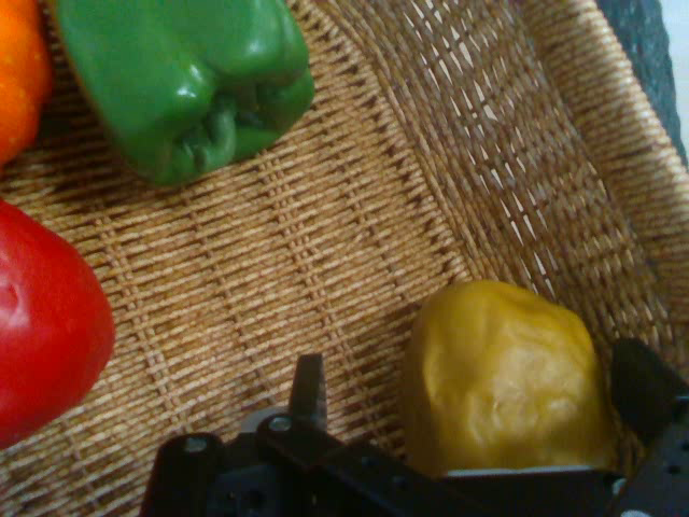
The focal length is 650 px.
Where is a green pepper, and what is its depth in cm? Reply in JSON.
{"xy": [182, 80], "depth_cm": 17.4}
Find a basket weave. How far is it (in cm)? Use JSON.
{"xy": [322, 257], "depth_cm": 23.2}
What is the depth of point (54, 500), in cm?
20.4
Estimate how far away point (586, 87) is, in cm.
19.3
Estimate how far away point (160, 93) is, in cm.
17.4
